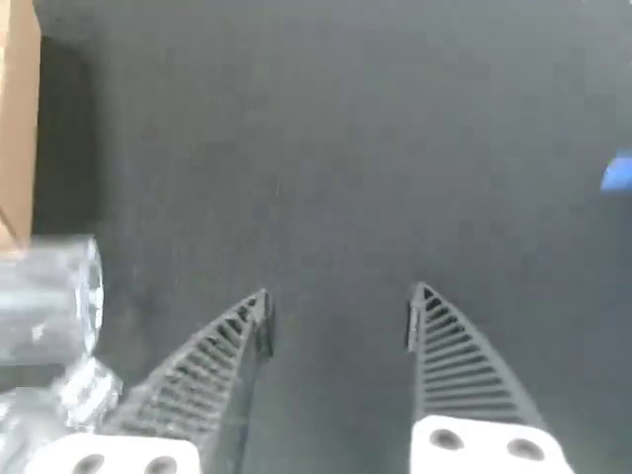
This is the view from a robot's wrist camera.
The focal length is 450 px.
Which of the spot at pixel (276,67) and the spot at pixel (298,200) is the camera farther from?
the spot at pixel (276,67)

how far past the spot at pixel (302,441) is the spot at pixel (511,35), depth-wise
~16.0cm

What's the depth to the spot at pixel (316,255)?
~21.2cm

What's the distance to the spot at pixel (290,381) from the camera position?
~18.4cm

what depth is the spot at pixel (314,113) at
~25.6cm

